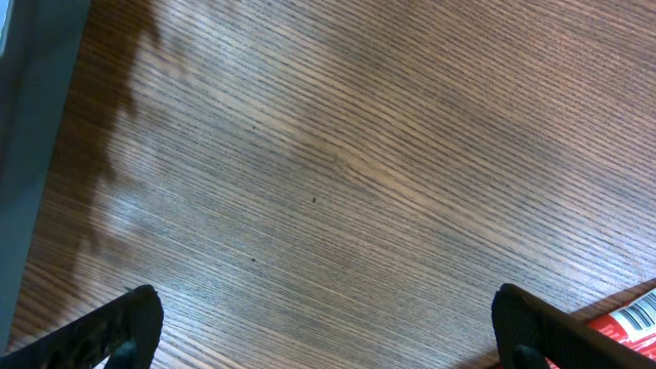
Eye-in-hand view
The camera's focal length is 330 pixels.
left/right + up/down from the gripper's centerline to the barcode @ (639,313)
Approximately 14.8 centimeters right and 5.2 centimeters down.
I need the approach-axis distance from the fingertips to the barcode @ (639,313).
4.4 centimeters ahead.
